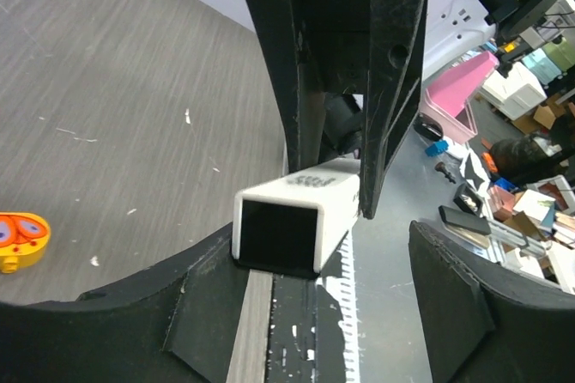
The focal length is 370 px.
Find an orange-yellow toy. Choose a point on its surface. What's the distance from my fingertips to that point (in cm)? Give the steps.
Where the fingertips would meet: at (327, 223), depth: about 14.9 cm
Orange-yellow toy: at (10, 234), depth: about 30.1 cm
Ahead = object depth - fingertip depth = 30.1 - 14.9 = 15.2 cm
Right of the fingertips: about -26.4 cm
Down from the fingertips: about 2.9 cm
Straight-line distance = sqrt(ahead^2 + right^2 + down^2) = sqrt(15.2^2 + (-26.4)^2 + 2.9^2) = 30.6 cm
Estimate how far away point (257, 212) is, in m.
0.11
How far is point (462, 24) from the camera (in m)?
0.46
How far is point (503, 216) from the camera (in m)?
2.75
